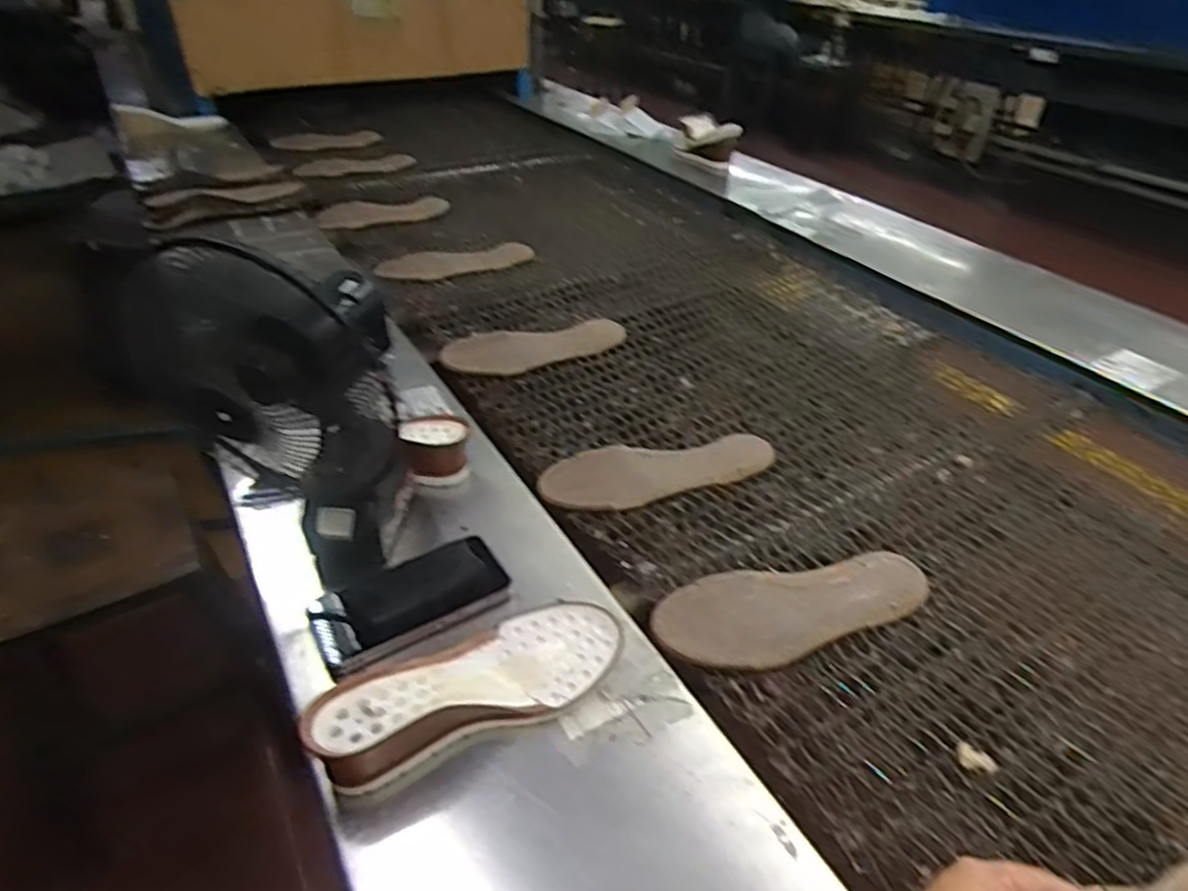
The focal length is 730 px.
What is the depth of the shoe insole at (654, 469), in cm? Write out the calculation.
Opposite edges: (535, 485), (773, 464)
Real span ≈ 26.4 cm
Span in the image = √((773 − 535)² + (485 − 464)²) = 239 px
Distance = focal length × real span ÷ span in the image = 730 × 26.4 ÷ 239 = 80.6 cm
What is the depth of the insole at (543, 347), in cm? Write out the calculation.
Opposite edges: (438, 360), (626, 337)
Real span ≈ 27.2 cm
Span in the image = √((626 − 438)² + (360 − 337)²) = 189 px
Distance = focal length × real span ÷ span in the image = 730 × 27.2 ÷ 189 = 105.1 cm
